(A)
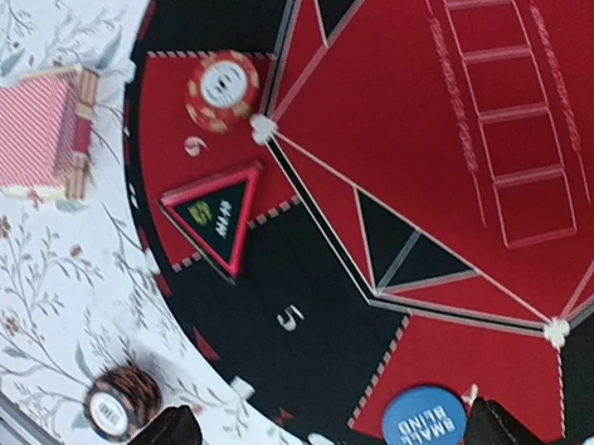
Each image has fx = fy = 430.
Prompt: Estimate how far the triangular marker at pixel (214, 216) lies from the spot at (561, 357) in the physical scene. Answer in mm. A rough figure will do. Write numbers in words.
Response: Two hundred nineteen millimetres.

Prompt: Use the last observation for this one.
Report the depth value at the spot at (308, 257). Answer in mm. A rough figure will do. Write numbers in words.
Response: Two hundred thirty-seven millimetres.

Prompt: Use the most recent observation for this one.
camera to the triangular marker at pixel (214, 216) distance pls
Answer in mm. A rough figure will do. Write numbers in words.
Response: Two hundred forty-three millimetres.

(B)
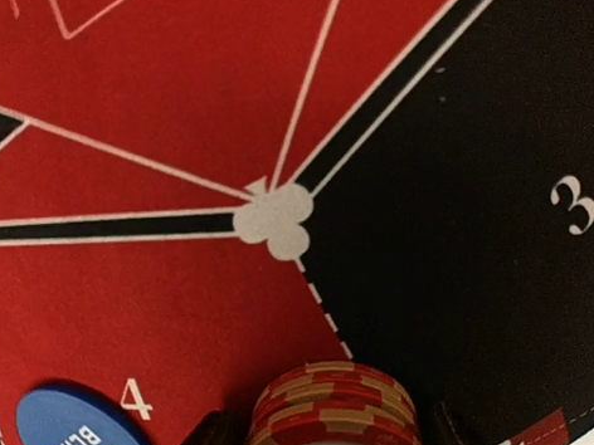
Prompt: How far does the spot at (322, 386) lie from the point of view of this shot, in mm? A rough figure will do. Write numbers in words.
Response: Eighty-four millimetres.

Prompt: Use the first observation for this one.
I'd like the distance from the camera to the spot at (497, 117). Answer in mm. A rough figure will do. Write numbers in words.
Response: Two hundred nineteen millimetres.

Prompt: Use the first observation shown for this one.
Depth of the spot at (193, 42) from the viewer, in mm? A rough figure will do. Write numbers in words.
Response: Two hundred fifty-four millimetres.

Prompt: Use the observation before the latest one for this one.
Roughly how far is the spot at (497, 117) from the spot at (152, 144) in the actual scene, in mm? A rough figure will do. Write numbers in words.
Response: Two hundred seven millimetres.

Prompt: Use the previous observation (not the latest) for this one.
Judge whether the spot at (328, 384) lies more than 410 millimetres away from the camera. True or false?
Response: False.

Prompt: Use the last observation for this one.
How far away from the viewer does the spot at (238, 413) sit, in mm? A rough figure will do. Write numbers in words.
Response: Ninety-seven millimetres.

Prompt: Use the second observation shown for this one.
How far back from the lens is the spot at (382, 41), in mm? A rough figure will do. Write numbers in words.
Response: Seventy-five millimetres.

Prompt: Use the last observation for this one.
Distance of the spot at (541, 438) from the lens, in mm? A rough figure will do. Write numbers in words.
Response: Ninety-four millimetres.

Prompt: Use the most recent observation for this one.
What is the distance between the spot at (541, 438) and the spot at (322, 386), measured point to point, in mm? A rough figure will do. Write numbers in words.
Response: Sixty-seven millimetres.

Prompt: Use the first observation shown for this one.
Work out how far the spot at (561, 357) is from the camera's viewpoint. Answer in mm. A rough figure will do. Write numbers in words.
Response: Two hundred nine millimetres.

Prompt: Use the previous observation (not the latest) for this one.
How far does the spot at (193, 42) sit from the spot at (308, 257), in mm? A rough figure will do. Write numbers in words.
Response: One hundred fifty-four millimetres.

